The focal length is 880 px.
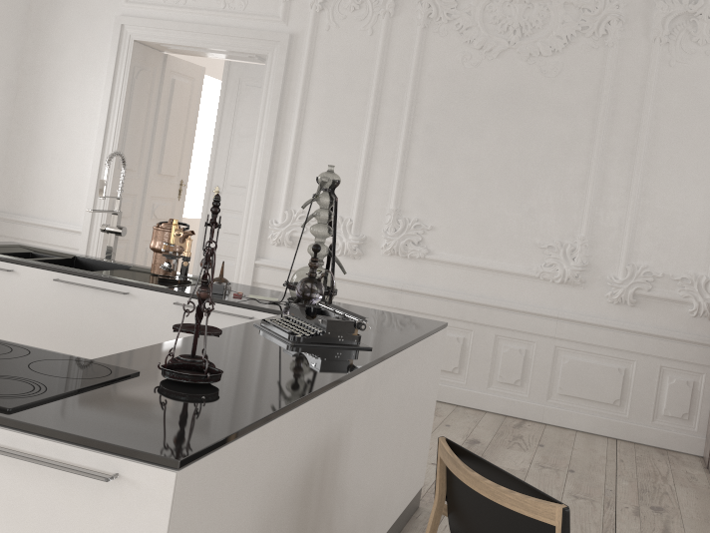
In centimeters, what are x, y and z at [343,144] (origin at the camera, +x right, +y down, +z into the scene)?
(-9, -94, 677)

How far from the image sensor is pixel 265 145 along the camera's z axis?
272 inches

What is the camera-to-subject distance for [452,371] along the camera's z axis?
6.57 m

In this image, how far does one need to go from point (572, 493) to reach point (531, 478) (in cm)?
26

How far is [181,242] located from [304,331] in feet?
4.56

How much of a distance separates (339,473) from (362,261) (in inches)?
158

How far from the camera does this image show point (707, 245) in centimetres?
603

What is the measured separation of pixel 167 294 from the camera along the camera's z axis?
396cm

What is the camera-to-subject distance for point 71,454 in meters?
1.75

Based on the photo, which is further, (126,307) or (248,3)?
(248,3)

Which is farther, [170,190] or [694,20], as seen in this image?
[170,190]

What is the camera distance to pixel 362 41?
6692 mm

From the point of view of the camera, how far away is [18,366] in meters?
2.19

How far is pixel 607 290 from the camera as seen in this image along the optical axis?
6236mm

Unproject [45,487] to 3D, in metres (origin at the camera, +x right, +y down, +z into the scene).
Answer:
(-0.60, 0.42, 1.77)

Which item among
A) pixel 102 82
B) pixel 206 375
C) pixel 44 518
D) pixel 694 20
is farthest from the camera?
pixel 102 82

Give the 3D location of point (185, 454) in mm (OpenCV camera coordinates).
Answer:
(-322, 357, 1738)

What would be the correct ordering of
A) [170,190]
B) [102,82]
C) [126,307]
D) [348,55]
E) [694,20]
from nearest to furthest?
[126,307]
[694,20]
[348,55]
[102,82]
[170,190]

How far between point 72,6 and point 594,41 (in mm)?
4347

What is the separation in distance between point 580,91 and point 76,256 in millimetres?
3660

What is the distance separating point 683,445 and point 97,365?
489 cm

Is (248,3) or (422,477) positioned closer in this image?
(422,477)

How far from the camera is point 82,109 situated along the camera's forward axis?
742 cm
